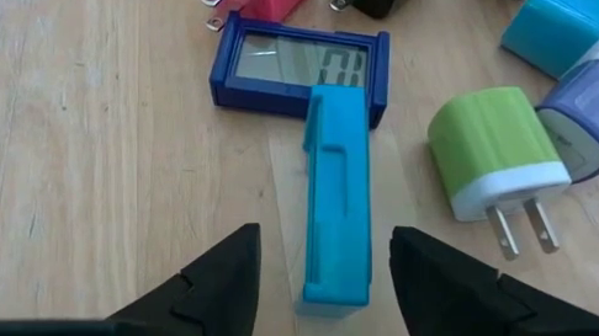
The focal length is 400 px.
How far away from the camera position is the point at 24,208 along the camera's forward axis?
131 mm

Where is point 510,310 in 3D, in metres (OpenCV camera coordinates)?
(0.033, 0.022, 0.062)

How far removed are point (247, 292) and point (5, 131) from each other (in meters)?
0.119

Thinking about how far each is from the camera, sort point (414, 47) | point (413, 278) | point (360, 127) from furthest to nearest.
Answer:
point (414, 47) → point (360, 127) → point (413, 278)

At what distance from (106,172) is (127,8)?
7.8 cm

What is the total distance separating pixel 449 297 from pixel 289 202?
70 mm

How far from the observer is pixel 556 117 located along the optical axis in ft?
0.419

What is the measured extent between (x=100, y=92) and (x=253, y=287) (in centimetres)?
10.5

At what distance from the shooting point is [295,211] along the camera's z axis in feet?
0.446

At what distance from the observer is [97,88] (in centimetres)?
15.3

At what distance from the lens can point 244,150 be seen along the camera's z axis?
0.474ft

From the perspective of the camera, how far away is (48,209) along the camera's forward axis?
13.1cm

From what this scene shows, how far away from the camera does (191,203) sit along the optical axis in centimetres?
13.5

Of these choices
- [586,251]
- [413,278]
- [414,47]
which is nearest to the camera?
[413,278]

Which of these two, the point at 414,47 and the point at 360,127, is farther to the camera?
the point at 414,47

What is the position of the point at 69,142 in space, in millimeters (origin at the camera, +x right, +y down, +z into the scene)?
(-83, -9, 142)

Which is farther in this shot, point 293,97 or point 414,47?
point 414,47

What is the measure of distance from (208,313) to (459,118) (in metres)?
0.097

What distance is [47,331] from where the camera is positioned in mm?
35

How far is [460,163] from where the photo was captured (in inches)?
4.87

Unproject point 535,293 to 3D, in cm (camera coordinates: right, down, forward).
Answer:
(4.0, 2.1, 6.8)

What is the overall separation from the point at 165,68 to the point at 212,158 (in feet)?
0.148

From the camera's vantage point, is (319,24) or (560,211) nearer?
(560,211)
